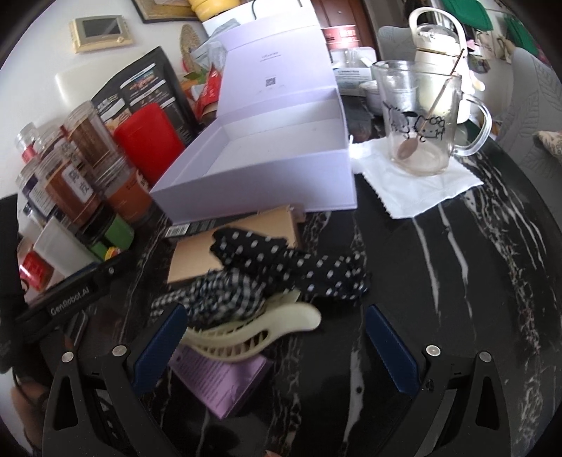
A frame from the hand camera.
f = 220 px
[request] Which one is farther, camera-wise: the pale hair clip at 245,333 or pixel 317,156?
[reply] pixel 317,156
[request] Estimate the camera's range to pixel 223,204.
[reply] 8.4 inches
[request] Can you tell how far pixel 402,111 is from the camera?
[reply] 5.3 inches
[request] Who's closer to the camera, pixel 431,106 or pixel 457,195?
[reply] pixel 431,106
